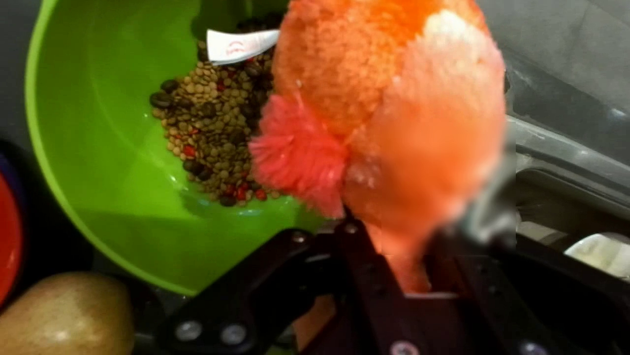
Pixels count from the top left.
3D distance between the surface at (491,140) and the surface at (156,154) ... 7 in
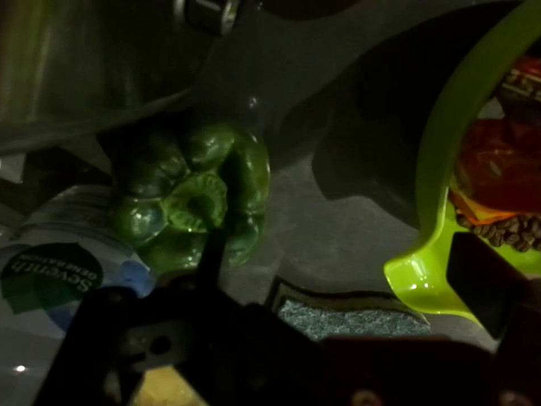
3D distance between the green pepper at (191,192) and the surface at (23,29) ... 5 in
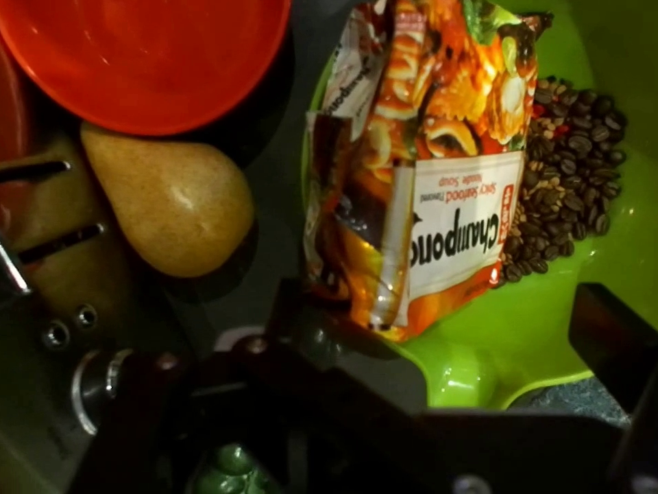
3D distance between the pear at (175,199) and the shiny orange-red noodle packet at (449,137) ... 5 in
